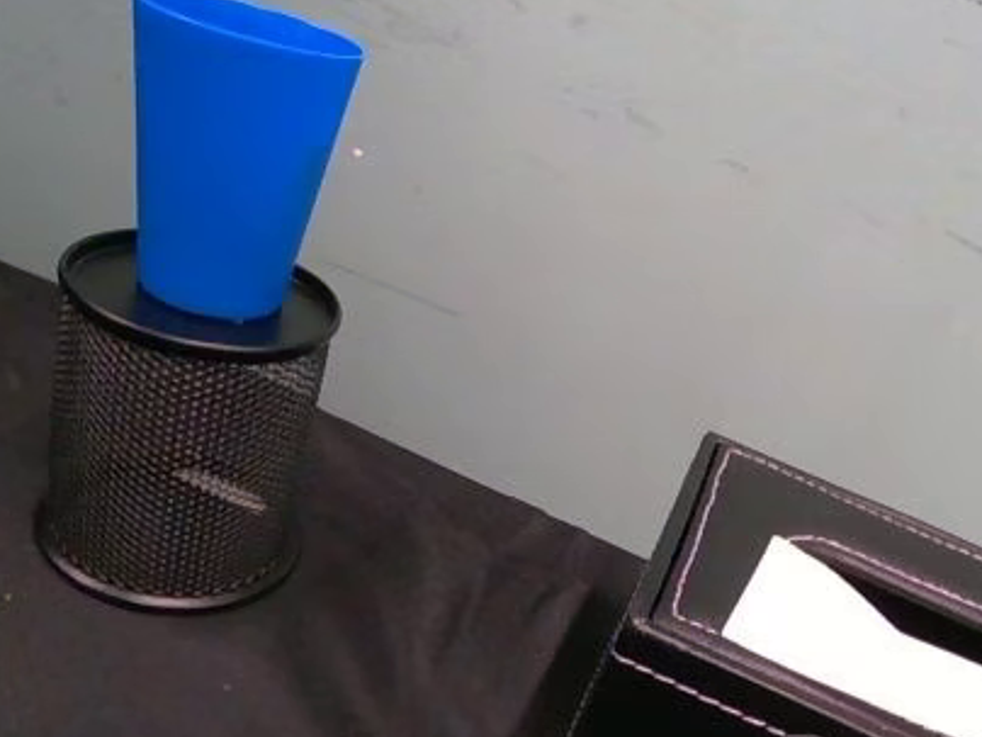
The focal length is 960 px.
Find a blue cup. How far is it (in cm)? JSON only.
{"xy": [241, 81], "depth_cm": 24.4}
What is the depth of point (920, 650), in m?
0.239
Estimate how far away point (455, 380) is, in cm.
76.8
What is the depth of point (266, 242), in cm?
27.4
